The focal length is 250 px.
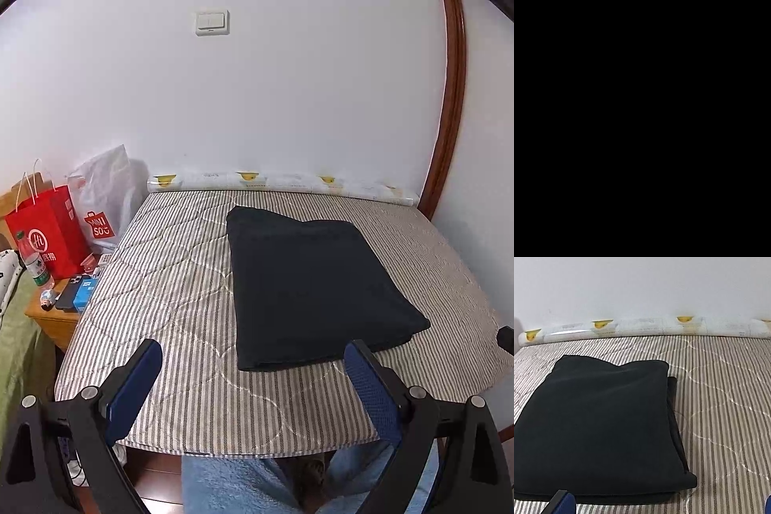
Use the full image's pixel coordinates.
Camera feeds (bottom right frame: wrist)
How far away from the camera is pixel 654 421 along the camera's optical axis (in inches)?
13.60

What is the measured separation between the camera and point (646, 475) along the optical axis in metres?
0.274

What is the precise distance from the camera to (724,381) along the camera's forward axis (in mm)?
499

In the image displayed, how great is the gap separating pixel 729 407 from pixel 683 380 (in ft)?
0.395

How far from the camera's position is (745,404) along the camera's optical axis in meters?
0.431

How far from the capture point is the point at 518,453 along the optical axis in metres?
0.317

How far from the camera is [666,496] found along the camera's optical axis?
0.939 feet

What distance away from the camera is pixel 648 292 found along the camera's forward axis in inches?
27.79

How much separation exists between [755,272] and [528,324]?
0.739 metres

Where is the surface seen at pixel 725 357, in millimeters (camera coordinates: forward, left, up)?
(579, -196, 71)

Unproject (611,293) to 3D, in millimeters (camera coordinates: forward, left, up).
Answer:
(722, 97, 280)

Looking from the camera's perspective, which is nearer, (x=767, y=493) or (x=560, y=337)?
(x=767, y=493)

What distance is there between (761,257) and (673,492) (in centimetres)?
65.4

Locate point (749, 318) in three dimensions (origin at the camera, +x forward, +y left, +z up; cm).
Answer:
(68.6, -31.0, 20.9)

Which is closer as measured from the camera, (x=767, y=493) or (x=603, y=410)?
(x=767, y=493)

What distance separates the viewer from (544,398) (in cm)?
41.6

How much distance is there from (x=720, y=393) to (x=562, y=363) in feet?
1.120

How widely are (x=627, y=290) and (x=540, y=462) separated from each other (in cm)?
56.6

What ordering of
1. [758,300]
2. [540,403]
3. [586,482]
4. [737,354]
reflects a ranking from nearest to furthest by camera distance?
[586,482]
[540,403]
[737,354]
[758,300]

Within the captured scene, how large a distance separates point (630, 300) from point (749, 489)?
61.5cm

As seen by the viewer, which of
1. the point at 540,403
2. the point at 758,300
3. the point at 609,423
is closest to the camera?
the point at 609,423

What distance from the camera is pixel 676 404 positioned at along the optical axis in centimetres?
45.2

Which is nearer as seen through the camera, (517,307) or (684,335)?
(684,335)
